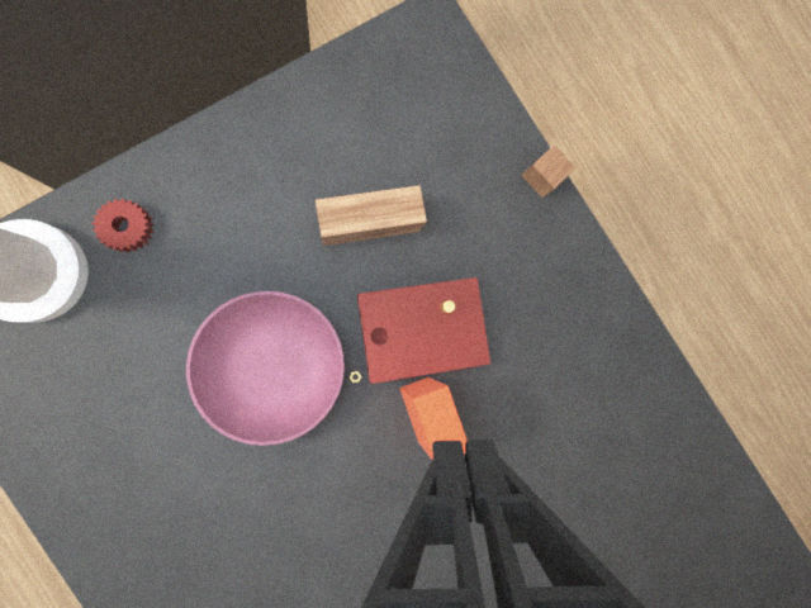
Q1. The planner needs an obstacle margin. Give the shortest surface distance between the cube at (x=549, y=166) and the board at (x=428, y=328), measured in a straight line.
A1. about 5 in

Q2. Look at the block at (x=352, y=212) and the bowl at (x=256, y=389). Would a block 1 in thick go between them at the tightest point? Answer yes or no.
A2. yes

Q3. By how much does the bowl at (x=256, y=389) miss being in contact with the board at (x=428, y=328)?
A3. about 1 in

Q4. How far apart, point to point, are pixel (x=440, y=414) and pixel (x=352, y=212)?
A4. about 8 in

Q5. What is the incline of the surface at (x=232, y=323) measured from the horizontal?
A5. about 39°

